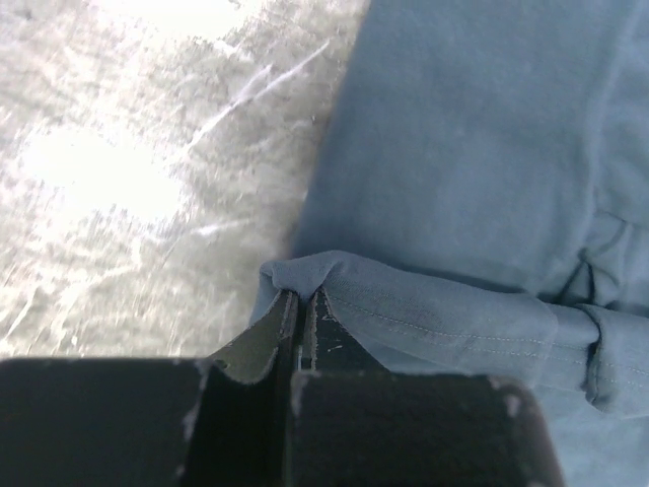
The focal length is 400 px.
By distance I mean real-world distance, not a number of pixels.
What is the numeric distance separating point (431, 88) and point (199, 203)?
9.9 cm

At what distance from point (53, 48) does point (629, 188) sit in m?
0.23

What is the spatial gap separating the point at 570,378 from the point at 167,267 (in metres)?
0.19

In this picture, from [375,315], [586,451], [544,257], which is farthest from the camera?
[586,451]

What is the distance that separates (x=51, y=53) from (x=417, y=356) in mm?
174

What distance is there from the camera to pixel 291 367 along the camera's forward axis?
78 millimetres

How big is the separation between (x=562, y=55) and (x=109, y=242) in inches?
7.43

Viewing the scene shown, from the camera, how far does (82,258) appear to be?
0.15m

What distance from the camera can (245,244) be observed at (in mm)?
165

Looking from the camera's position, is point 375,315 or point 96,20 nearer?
point 96,20

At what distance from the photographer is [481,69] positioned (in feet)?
0.48

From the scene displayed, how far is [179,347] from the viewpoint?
0.587 ft

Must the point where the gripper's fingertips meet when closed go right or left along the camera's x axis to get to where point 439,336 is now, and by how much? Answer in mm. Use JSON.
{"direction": "right", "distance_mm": 54}

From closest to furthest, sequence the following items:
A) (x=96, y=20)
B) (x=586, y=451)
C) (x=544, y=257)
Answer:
(x=96, y=20) → (x=544, y=257) → (x=586, y=451)

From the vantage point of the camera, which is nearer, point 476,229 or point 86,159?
point 86,159

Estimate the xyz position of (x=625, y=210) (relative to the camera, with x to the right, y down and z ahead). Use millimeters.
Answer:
(136, -16, 177)

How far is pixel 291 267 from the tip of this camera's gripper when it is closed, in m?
0.01

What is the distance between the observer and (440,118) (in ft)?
0.50

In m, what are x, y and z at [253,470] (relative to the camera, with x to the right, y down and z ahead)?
(-0.011, 0.034, 0.060)

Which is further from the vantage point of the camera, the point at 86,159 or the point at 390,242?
the point at 390,242

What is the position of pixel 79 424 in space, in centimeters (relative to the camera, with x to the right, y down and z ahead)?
(-1.9, 1.4, 3.1)

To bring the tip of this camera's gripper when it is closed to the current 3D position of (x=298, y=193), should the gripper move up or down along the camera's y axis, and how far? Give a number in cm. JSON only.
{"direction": "up", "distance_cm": 3.9}

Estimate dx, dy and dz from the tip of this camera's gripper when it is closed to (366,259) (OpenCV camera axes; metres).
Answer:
(0.024, -0.012, 0.013)

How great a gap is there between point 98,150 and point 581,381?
0.23m

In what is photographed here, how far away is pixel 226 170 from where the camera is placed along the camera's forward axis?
0.15 m

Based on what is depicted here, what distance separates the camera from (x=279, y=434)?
0.06m

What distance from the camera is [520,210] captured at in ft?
0.56
